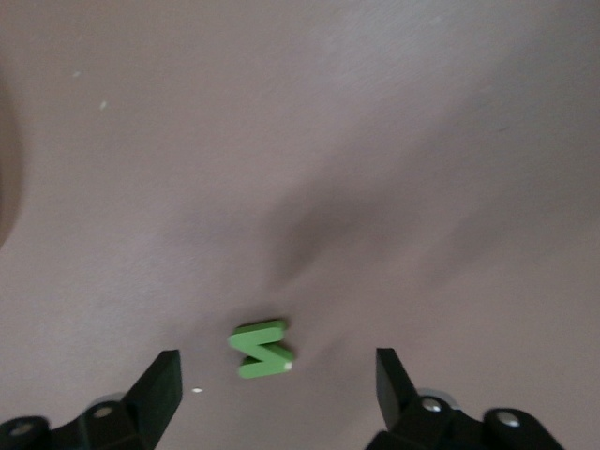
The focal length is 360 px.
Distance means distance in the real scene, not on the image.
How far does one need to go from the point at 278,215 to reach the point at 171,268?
0.073 m

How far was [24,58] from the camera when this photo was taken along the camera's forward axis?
194 mm

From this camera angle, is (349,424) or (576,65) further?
(349,424)

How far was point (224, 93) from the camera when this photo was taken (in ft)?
0.626

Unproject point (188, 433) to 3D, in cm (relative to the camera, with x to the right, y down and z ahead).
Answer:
(-7.5, 13.8, 23.9)

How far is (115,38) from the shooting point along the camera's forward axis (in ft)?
0.619

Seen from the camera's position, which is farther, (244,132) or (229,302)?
(229,302)

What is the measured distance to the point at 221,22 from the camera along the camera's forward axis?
0.183 m

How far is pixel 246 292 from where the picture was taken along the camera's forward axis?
214mm

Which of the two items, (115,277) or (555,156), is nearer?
(555,156)

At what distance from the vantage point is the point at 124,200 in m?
0.207

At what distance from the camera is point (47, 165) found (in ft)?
0.675

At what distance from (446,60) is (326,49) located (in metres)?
0.060

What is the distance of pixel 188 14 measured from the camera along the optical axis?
184 millimetres

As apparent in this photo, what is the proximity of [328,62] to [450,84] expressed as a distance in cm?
6.3

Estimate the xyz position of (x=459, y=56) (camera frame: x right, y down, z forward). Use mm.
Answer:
(78, -85, 179)

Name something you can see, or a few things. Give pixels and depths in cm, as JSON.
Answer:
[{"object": "green letter", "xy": [261, 350], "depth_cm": 21.3}, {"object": "brown table", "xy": [375, 141], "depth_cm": 19.1}]

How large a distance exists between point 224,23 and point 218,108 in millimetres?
42
